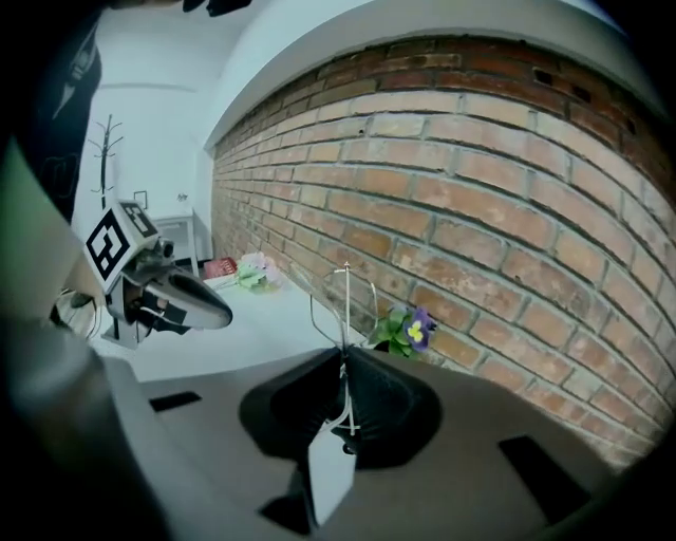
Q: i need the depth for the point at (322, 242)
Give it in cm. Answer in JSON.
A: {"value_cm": 40.2}
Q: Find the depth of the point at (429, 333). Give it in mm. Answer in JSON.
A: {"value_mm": 194}
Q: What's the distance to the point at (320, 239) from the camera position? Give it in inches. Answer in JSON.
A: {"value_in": 15.9}
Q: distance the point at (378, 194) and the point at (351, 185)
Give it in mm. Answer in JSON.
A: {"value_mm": 71}
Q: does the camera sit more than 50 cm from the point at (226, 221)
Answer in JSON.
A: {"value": true}
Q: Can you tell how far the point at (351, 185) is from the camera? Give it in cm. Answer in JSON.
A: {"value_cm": 32.1}
